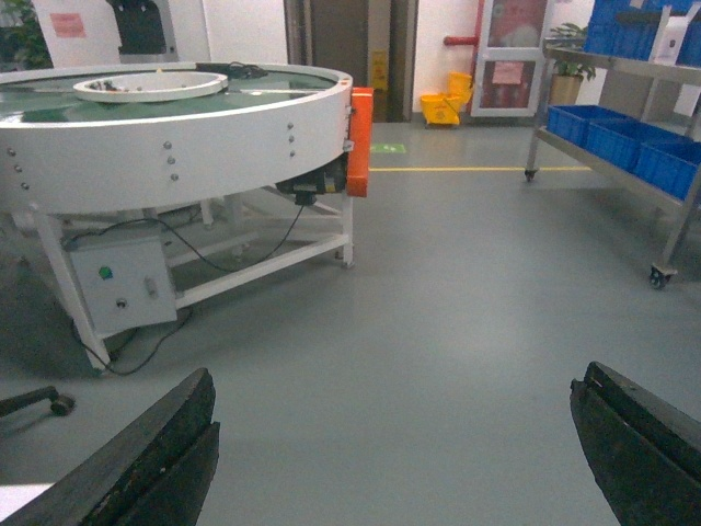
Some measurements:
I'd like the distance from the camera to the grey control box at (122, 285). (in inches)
approximately 55.6 inches
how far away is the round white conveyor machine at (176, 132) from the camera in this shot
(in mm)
approximately 1210 millimeters
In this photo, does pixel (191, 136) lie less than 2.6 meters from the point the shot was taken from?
yes
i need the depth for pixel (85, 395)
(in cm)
approximately 147.0 centimeters
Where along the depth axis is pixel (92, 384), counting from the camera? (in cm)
approximately 151.6 centimeters
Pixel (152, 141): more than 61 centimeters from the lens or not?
yes
